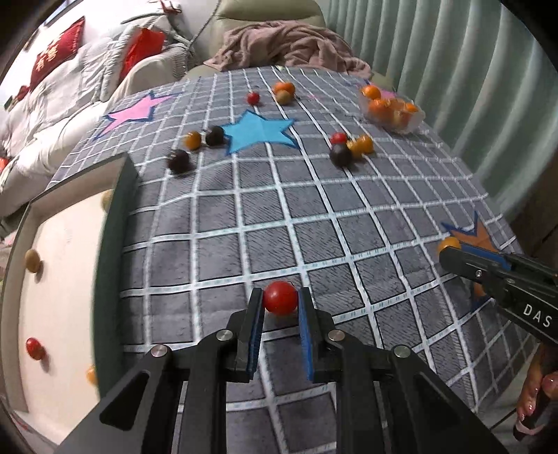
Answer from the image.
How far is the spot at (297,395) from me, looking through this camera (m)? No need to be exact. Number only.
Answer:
0.11
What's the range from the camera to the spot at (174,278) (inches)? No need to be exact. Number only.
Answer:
6
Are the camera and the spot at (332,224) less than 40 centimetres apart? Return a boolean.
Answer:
True
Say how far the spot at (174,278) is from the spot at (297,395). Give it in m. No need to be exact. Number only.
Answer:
0.12
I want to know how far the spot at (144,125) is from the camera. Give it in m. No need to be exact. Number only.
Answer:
0.28
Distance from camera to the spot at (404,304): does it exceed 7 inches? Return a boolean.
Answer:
False
